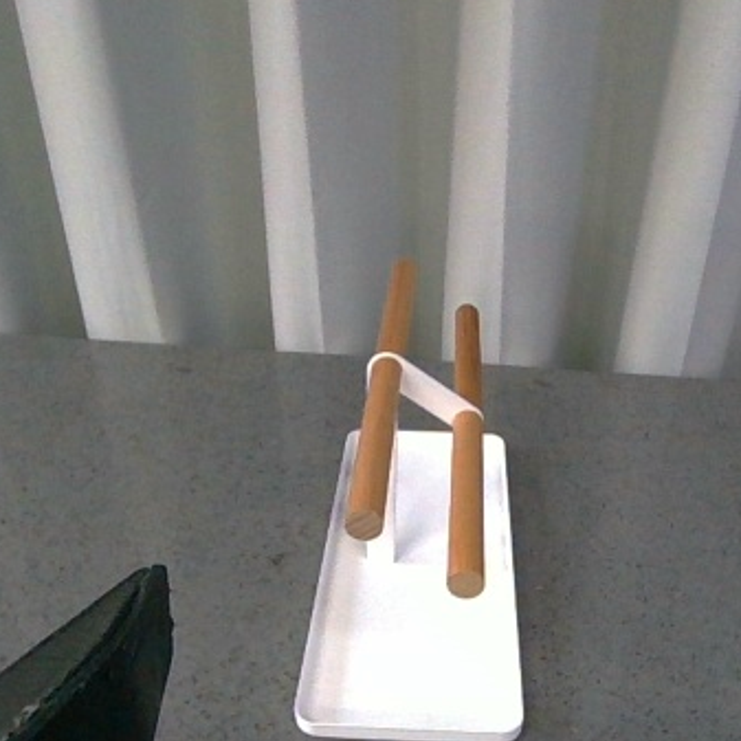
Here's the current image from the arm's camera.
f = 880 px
To reach the flat white tray at (410,671), the hand has to go left.
Measured along the approach axis, the fingertips are short of the flat white tray at (410,671) by 0.238 m.
The up/down move of the end effector in its own frame that lines it up with the flat white tray at (410,671) is 0.258 m down.
